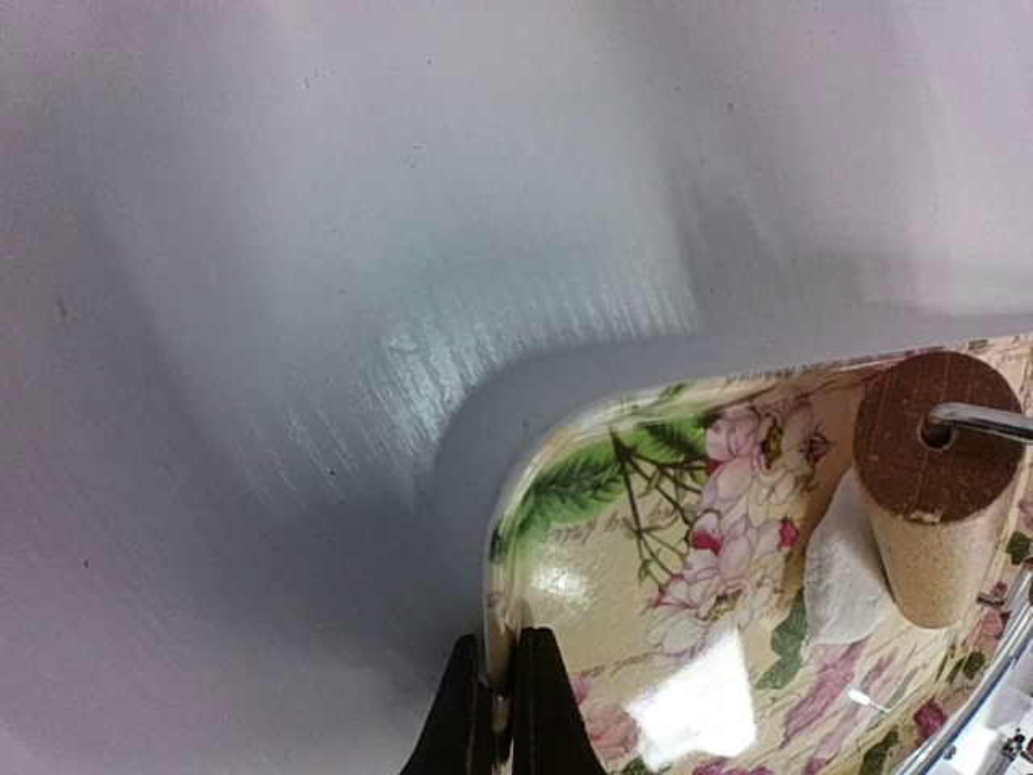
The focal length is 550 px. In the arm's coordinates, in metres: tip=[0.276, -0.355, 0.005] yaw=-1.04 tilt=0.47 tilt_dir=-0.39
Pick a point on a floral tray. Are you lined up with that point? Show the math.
Floral tray: pixel (651, 533)
Spot straight below the gripper: (504, 655)
Offset right in the picture ≈ 0.029 m
Offset up in the picture ≈ 0.020 m
Picture right, in the arm's axes = (cos(yaw), sin(yaw)) = (cos(-1.04), sin(-1.04)) = (0.506, -0.862)
Picture up, in the arm's axes = (-sin(yaw), cos(yaw)) = (0.862, 0.506)
Move = offset right · picture right + offset up · picture up = 0.029 · (0.506, -0.862) + 0.020 · (0.862, 0.506) = (0.032, -0.015) m
Goal = tip + move = (0.276, -0.355) + (0.032, -0.015) = (0.308, -0.370) m
Distance to move = √(0.032² + (-0.015)²) = 0.035 m
Lined up (within 0.02 m)? 0.035 ≥ 0.02, so no
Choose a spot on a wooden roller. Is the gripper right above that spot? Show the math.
Wooden roller: pixel (924, 504)
Spot straight below the gripper: (504, 655)
Offset right in the picture ≈ 0.060 m
Offset up in the picture ≈ 0.032 m
Picture right, in the arm's axes = (cos(yaw), sin(yaw)) = (cos(-1.04), sin(-1.04)) = (0.506, -0.862)
Picture up, in the arm's axes = (-sin(yaw), cos(yaw)) = (0.862, 0.506)
Move = offset right · picture right + offset up · picture up = 0.060 · (0.506, -0.862) + 0.032 · (0.862, 0.506) = (0.058, -0.036) m
Goal = tip + move = (0.276, -0.355) + (0.058, -0.036) = (0.334, -0.391) m
Distance to move = √(0.058² + (-0.036)²) = 0.068 m
Lined up (within 0.02 m)? 0.068 ≥ 0.02, so no
